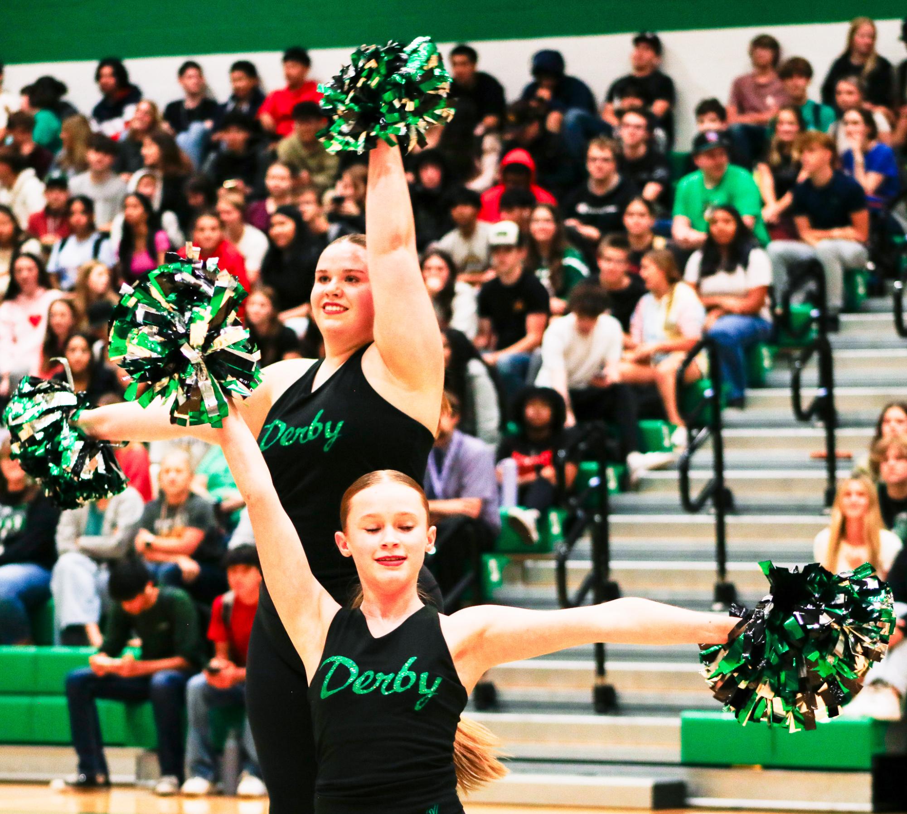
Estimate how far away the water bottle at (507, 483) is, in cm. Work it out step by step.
Opposite edges: (506, 457), (510, 507)
Real size across the view ≈ 24.2 cm
Apparent size = √((510 − 506)² + (507 − 457)²) = 50 px
Focal length ≈ 3220 px
Distance = focal length × real size / apparent size = 3220 × 24.2 / 50 = 1558.5 cm
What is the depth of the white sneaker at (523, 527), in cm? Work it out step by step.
Opposite edges: (525, 507), (525, 543)
Real size across the view ≈ 16.9 cm
Apparent size = 543 − 507 = 36 px
Distance = focal length × real size / apparent size = 3220 × 16.9 / 36 = 1511.6 cm
